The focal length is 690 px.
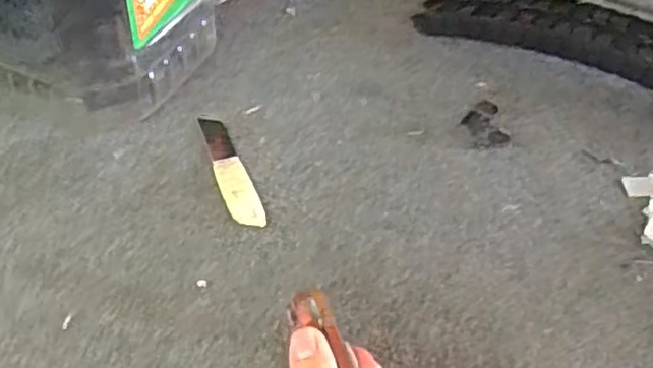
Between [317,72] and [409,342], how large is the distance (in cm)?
22.8

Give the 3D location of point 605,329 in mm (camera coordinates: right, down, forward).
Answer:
(157, 82, 390)

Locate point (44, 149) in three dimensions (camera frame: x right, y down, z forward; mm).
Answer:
(-185, -22, 456)

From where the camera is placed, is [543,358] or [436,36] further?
[436,36]

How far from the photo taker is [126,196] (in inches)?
17.13

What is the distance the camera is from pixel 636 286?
16.18 inches

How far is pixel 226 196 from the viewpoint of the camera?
0.435 meters

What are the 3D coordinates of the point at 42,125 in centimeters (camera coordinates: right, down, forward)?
(-19.2, -4.0, 46.8)

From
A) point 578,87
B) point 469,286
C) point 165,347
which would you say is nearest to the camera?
point 165,347

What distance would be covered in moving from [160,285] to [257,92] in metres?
0.173

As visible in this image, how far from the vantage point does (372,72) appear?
0.527 meters

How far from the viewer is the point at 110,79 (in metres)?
0.437

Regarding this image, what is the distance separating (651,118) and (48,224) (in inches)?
16.86

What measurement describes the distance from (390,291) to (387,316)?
0.65 inches

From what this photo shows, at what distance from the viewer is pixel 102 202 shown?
0.432 metres

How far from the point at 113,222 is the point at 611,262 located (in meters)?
0.304

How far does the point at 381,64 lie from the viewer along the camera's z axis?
0.534 m

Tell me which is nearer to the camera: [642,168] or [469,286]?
[469,286]

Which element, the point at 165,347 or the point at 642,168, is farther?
the point at 642,168

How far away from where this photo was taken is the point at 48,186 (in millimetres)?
437

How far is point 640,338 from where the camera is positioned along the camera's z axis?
15.33 inches

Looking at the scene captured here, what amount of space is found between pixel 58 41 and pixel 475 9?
0.319 m

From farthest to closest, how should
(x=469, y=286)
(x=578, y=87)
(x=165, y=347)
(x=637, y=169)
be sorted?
1. (x=578, y=87)
2. (x=637, y=169)
3. (x=469, y=286)
4. (x=165, y=347)
